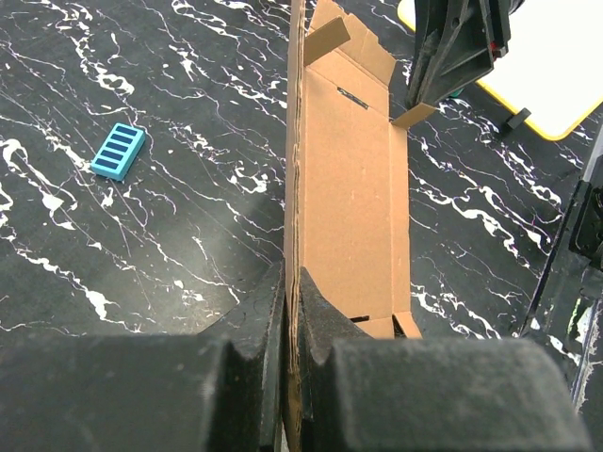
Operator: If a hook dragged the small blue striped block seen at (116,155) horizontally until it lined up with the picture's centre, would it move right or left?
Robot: right
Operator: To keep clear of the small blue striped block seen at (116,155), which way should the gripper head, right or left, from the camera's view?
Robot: right
